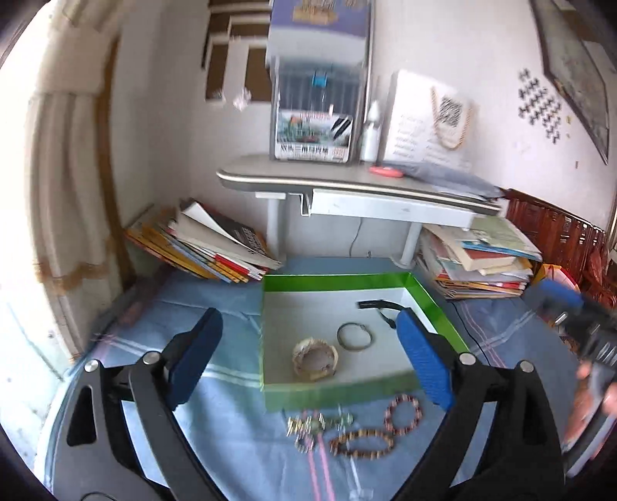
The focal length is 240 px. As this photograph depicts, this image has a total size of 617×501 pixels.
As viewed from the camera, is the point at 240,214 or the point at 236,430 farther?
the point at 240,214

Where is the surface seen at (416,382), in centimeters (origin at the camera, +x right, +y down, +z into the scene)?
(14.5, 18.5, 25.4)

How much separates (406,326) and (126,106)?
534 mm

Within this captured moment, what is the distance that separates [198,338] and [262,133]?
0.490 m

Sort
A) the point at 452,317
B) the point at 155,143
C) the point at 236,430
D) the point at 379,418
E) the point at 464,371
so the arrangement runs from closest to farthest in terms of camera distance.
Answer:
1. the point at 464,371
2. the point at 236,430
3. the point at 379,418
4. the point at 452,317
5. the point at 155,143

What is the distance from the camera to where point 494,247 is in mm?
373

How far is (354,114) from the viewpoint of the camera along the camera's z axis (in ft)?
1.134

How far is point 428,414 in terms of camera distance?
23.0 centimetres

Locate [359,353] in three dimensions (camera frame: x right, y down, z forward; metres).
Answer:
(0.080, 0.169, 0.334)

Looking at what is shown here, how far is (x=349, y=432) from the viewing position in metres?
0.213

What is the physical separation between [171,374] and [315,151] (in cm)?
36.8

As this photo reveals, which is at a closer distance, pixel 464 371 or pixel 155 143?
pixel 464 371

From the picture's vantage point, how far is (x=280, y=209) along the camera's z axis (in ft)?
1.624

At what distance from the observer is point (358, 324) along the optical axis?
386 millimetres

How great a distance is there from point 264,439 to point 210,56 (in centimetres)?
69.1

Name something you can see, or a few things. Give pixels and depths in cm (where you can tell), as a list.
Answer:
- black watch band [380,306]
- grey shelf [347,185]: 27.0 cm
- brown bead bracelet [361,443]
- white floor [361,366]: 31.3 cm
- pale bead bracelet [315,357]
- metal bangle [354,337]

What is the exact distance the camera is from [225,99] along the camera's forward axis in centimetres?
43.0

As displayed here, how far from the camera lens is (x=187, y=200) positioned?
19.59 inches
